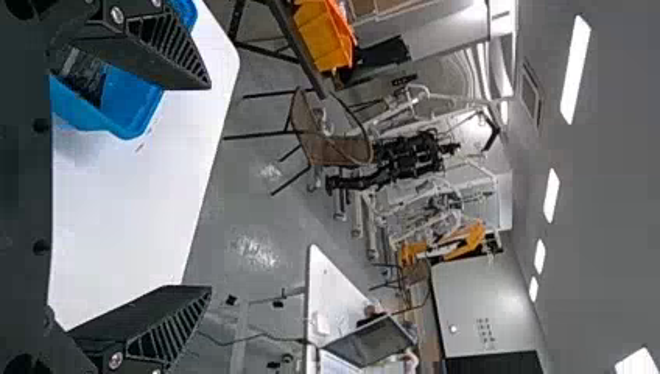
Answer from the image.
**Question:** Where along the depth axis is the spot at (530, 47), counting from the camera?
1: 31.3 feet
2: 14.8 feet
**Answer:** 2

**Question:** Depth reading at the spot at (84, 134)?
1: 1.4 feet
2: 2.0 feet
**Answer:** 1

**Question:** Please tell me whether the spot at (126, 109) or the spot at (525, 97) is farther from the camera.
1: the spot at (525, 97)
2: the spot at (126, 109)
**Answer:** 1

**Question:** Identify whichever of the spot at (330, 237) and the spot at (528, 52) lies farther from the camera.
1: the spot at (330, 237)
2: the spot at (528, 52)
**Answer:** 2

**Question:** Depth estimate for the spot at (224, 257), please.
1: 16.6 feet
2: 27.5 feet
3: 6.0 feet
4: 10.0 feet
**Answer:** 3

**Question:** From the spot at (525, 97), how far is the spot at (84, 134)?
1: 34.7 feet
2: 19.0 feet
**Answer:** 2

